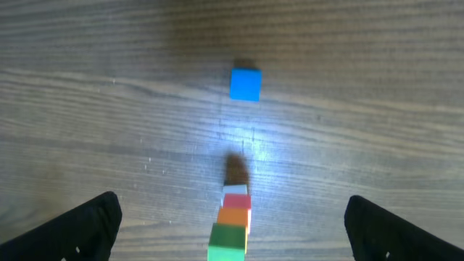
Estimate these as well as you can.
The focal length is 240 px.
1. Straight-line distance, gripper fingertips to the green cube seen at 228,240, in cm?
8.4 centimeters
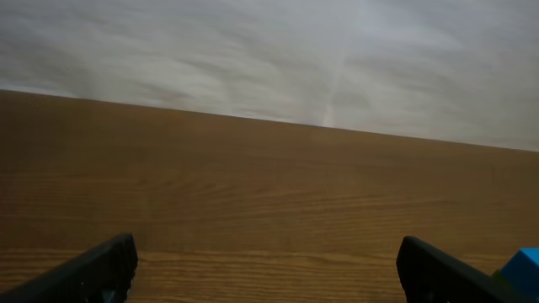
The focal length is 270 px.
2. Straight-line distance, gripper fingertips to the blue cube seen at 524,265, in cm?
25.0 centimeters
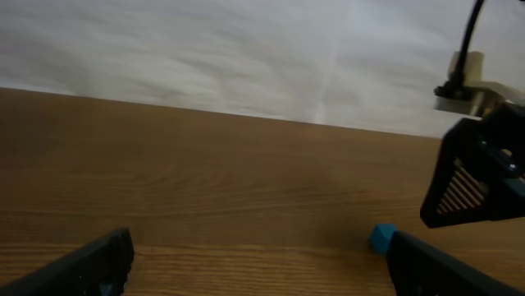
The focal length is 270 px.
3. Straight-line distance, gripper fingertips to the blue cube, in cm?
30.2 centimeters
